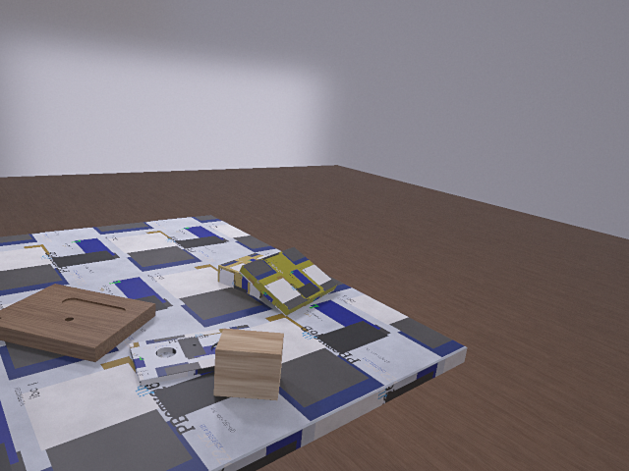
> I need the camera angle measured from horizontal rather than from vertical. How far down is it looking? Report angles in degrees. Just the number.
17
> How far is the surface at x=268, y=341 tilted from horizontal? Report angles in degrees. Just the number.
0
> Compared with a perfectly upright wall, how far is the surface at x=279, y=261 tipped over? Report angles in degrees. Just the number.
66
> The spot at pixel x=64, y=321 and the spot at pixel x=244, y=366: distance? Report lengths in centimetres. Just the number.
30
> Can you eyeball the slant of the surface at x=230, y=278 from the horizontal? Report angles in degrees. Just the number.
90
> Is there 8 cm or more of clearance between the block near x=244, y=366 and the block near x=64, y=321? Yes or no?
yes
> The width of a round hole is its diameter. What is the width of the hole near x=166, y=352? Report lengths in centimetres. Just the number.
3
